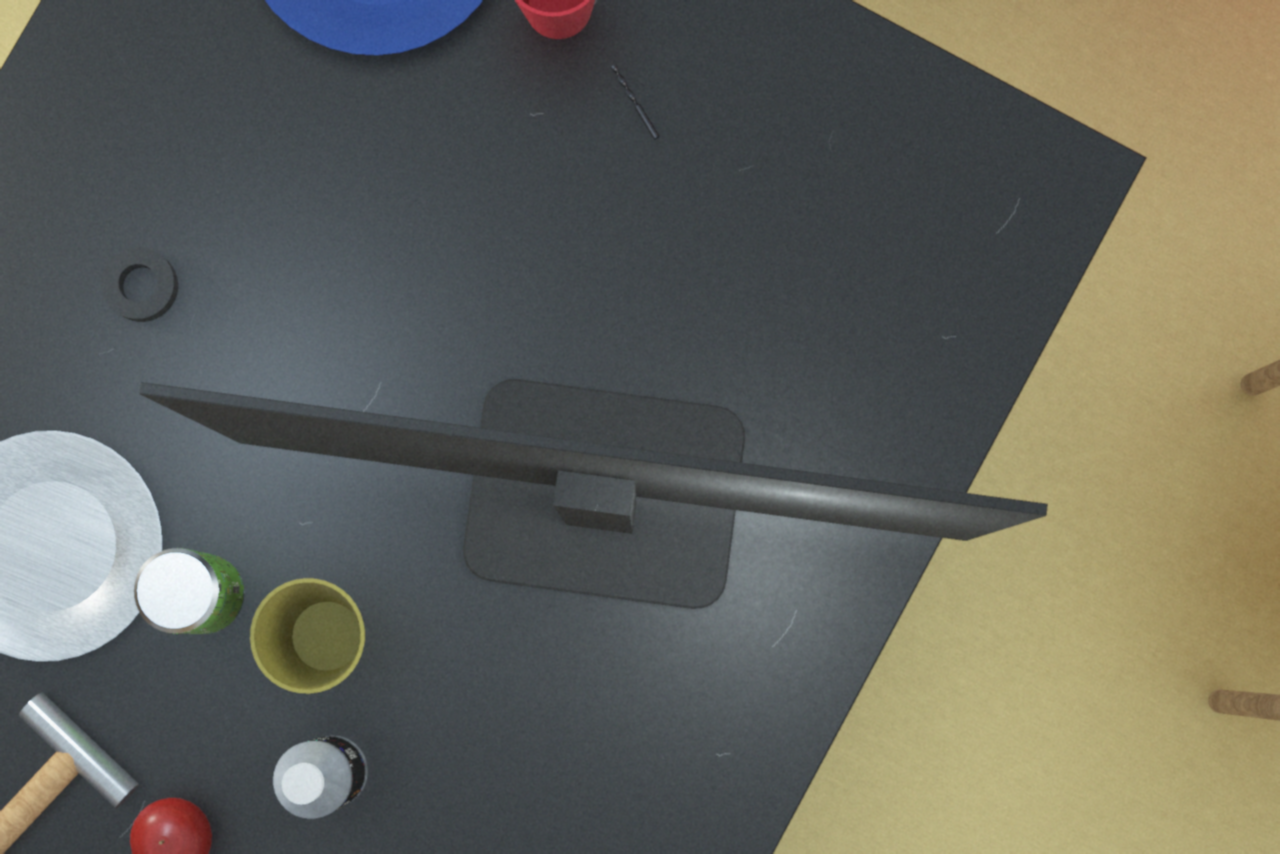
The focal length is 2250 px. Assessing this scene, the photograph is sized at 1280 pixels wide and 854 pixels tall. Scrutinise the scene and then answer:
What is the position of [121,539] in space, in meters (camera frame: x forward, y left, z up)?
(1.864, 0.430, -0.093)

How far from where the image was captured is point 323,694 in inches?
73.14

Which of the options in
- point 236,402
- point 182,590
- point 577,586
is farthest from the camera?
point 577,586

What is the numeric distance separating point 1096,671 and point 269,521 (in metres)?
1.178

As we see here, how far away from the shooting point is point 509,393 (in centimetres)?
187.1

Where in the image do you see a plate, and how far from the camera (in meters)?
[69, 544], 1.866 meters

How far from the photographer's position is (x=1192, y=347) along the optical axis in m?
2.697

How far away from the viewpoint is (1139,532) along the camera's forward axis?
267.6cm

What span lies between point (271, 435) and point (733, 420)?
40.9 centimetres

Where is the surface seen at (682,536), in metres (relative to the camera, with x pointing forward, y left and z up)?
(1.860, -0.035, -0.091)

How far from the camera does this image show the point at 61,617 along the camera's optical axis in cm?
185.8

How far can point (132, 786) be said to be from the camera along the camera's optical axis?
72.03 inches

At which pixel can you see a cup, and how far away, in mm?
(307,635), 1858 mm

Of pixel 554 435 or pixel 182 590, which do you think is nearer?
pixel 182 590

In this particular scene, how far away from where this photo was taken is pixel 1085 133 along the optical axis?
1.901 metres

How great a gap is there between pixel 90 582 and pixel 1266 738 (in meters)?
1.452

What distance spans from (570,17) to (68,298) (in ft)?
1.591

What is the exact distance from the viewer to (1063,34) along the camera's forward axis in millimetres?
2734
